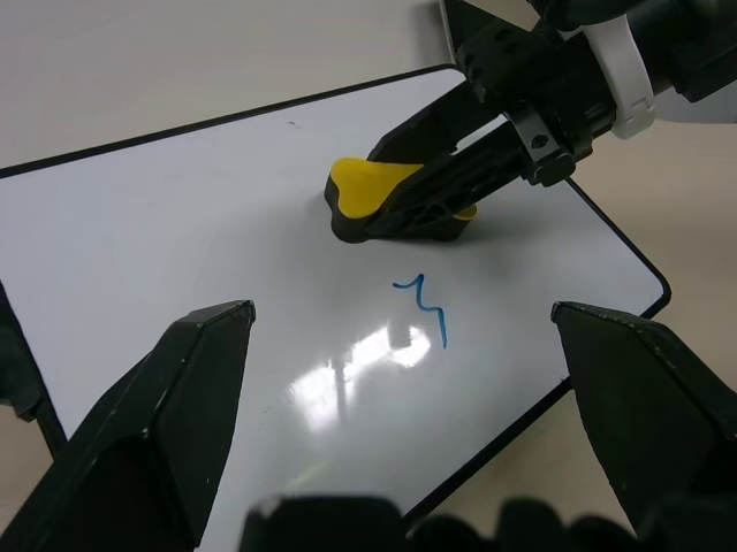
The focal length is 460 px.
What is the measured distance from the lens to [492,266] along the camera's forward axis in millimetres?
224

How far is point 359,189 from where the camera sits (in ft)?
0.667

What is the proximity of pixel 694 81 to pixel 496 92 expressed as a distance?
0.225ft

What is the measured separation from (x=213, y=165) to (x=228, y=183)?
13mm

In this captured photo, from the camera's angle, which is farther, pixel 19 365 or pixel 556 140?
pixel 556 140

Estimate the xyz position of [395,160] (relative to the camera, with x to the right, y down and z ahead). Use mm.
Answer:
(12, -57, 214)

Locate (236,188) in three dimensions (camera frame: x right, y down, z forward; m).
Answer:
(-0.061, -0.043, 0.209)

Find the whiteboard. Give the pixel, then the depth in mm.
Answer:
(173,263), 182 mm

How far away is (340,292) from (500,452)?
0.091 m

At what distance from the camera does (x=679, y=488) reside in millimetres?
66

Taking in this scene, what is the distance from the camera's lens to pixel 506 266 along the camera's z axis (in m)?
0.227

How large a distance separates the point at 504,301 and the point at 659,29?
12.0 centimetres

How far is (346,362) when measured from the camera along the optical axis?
180 millimetres

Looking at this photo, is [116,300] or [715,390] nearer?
[715,390]

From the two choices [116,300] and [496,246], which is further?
[496,246]

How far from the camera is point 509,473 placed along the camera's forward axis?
0.560 feet

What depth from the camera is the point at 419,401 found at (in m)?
0.180

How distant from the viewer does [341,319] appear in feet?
0.621
